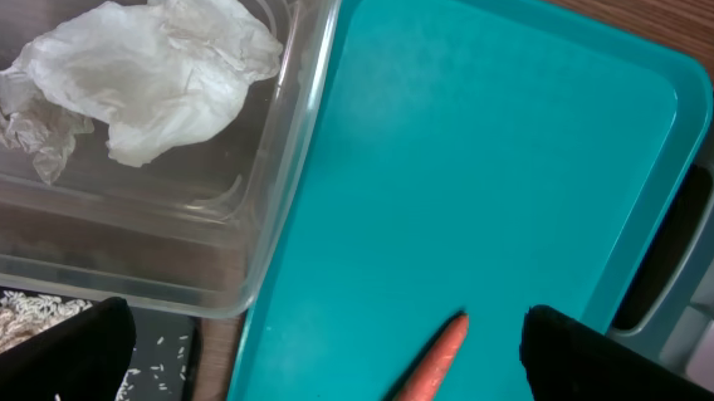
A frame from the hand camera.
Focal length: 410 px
The forward distance from the fingertips along the gripper's axis to the carrot near x=438, y=363 is 15.7 cm.
With the gripper as reference, the carrot near x=438, y=363 sits to the right.
Going by the hand-eye camera, the hand must shift toward the carrot near x=438, y=363 down.
